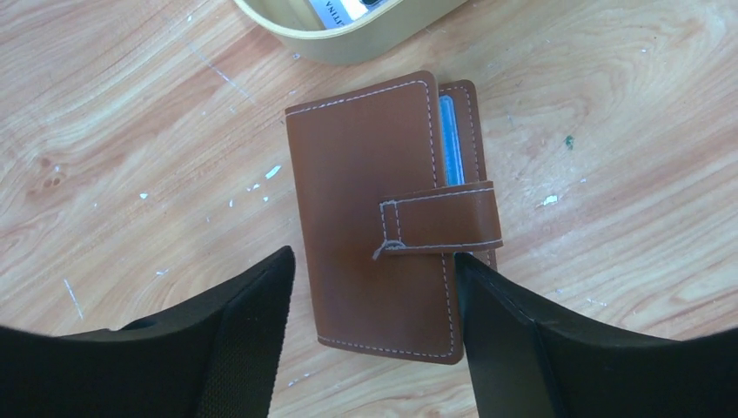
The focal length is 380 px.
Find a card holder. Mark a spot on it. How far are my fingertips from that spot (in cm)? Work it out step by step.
Where the fingertips would meet: at (373, 259), depth ≈ 14.9 cm
Card holder: at (365, 192), depth ≈ 14.3 cm
Ahead = object depth - fingertip depth = 14.3 - 14.9 = -0.6 cm
Right of the fingertips ≈ -0.3 cm
Down from the fingertips ≈ -2.6 cm
Distance = √(ahead² + right² + down²) = √((-0.6)² + (-0.3)² + (-2.6)²) = 2.7 cm
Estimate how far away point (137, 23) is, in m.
0.18
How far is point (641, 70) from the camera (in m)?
0.15
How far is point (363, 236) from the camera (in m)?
0.14
